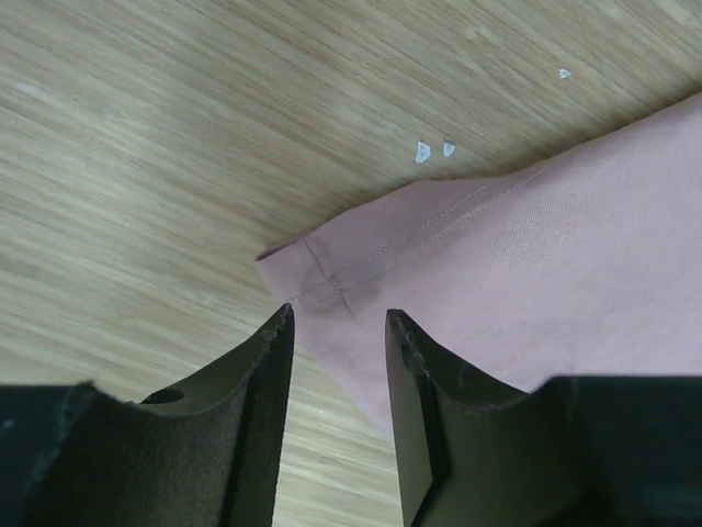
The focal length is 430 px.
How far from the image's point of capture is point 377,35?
151 millimetres

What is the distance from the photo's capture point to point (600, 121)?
17.1 centimetres

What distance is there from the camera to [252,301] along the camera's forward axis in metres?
0.18

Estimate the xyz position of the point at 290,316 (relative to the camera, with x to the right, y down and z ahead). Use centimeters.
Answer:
(-2.0, 1.7, 14.3)

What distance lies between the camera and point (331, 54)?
0.15m

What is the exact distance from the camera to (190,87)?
149mm

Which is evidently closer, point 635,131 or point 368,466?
point 635,131

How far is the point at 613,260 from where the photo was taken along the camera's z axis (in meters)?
0.19

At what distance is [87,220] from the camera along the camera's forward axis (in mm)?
159

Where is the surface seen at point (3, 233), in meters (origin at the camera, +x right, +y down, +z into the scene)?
(-0.128, -0.012, 0.157)

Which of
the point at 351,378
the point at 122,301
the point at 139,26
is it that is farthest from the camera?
the point at 351,378

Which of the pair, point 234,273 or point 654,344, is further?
point 654,344

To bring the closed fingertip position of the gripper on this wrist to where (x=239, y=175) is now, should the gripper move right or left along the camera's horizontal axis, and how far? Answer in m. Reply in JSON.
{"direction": "left", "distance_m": 0.039}

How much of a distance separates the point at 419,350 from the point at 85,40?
146 millimetres

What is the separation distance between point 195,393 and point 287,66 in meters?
0.12

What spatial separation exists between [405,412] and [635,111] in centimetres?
15.6

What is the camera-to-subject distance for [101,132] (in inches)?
5.91

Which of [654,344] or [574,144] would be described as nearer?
[574,144]

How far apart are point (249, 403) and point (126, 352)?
12.4 centimetres

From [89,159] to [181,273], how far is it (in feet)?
0.17

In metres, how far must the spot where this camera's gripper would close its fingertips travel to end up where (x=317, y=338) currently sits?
0.04

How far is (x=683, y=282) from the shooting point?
0.655 feet

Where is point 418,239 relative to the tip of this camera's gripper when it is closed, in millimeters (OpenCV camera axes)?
(30, -29, 26)

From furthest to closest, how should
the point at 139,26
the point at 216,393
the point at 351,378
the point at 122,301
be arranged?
the point at 351,378 → the point at 122,301 → the point at 139,26 → the point at 216,393

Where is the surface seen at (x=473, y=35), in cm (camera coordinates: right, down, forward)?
(4.4, -8.4, 15.5)

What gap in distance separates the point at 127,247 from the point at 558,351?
0.637ft

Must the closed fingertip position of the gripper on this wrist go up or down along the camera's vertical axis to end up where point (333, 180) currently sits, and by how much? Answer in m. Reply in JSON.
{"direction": "up", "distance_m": 0.051}
